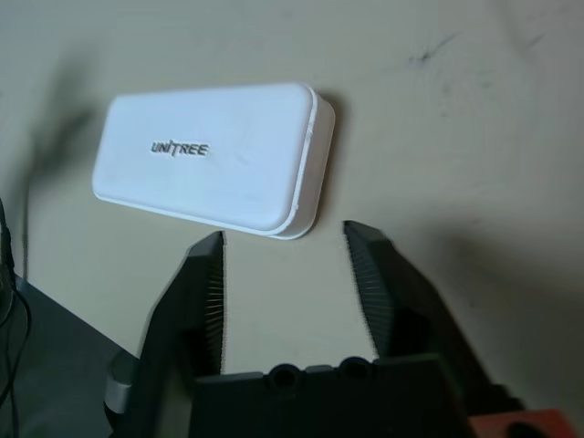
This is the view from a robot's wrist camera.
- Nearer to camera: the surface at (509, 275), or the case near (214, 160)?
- The closer one is the surface at (509, 275).
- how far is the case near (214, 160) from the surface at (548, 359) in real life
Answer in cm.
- Roughly 21.4 cm.
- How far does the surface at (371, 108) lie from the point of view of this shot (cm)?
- About 21.9 cm from the camera.
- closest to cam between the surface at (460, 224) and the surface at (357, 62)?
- The surface at (460, 224), I think.
